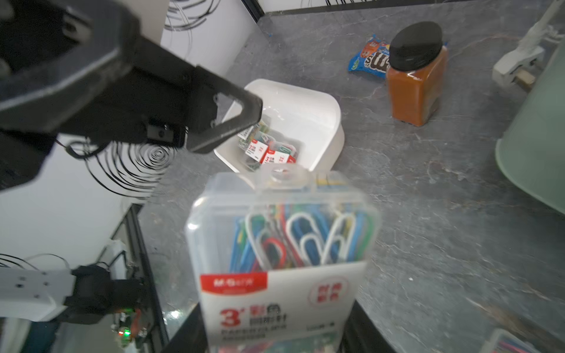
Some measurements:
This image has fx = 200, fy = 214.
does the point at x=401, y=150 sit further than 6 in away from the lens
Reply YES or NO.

YES

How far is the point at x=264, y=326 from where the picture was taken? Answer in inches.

2.4 in

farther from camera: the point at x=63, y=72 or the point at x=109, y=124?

the point at x=109, y=124

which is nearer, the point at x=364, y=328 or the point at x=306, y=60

the point at x=364, y=328

